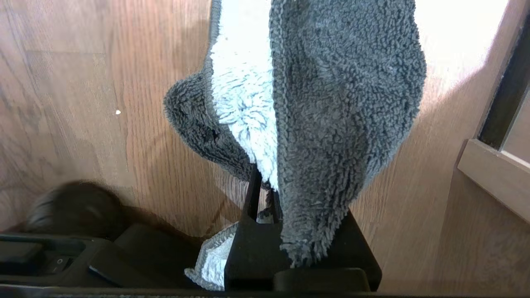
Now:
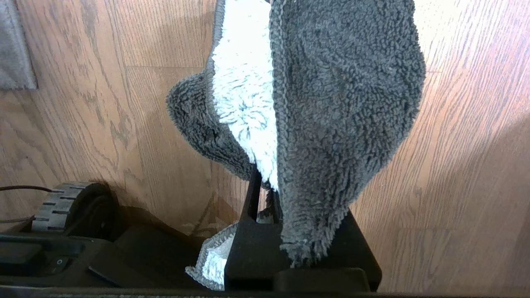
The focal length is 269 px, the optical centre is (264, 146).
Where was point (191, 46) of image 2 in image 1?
[90, 32]
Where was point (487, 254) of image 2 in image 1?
[415, 249]
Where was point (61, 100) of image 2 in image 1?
out of view
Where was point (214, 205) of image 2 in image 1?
[134, 195]
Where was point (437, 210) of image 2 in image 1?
[360, 204]
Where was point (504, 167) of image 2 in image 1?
[421, 159]
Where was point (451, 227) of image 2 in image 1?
[376, 221]
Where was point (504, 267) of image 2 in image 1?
[432, 262]
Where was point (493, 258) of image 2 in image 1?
[421, 253]
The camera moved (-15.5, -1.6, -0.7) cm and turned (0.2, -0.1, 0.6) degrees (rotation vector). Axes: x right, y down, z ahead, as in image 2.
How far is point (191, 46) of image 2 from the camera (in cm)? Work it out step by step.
In image 1: (90, 32)
Lens distortion: small
Without the rotation = (90, 32) rotated by (-0.2, 0.1, -0.6) degrees = (90, 35)
Disparity in x = 90 - 191 = -101 px
Pixels from centre = 90 - 264 = -174 px
Depth = (focal length * move right - pixels from centre * move ahead) / disparity = (269 * (-15.5) - (-174) * (-0.7)) / (-101) = (-4169.5 - 121.8) / (-101) = -4291.3 / (-101) = 42.5 cm
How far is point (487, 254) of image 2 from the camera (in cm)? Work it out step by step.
In image 1: (415, 249)
Lens distortion: too large to triangulate
Depth ~ 55.0 cm
